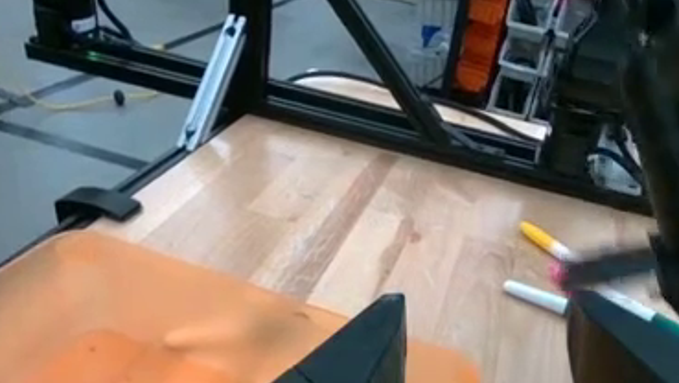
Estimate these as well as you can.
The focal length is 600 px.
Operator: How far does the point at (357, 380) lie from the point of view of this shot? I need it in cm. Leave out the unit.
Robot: 7.0
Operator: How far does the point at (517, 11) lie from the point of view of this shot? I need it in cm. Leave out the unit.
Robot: 220.8
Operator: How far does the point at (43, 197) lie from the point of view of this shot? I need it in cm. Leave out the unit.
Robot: 200.0
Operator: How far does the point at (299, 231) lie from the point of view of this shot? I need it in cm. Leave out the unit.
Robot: 50.5
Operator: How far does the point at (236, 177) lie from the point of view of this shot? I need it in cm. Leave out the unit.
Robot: 57.0
